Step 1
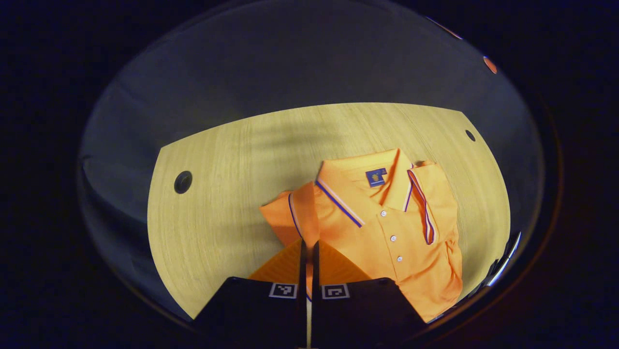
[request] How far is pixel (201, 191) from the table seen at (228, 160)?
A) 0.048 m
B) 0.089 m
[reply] B
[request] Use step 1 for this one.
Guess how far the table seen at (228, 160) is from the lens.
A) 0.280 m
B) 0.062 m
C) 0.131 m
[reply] A
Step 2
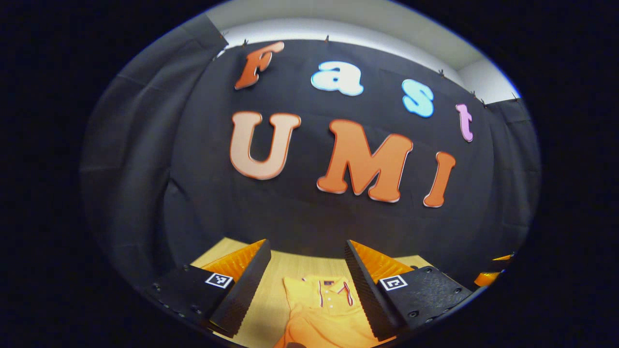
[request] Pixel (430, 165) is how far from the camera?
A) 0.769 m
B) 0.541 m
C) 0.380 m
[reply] B
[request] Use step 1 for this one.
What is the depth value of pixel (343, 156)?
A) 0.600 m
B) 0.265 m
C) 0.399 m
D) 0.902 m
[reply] B
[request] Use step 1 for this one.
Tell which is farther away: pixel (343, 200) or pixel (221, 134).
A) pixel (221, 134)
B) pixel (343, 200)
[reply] A
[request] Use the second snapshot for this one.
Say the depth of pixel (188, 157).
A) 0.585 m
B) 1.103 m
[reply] A
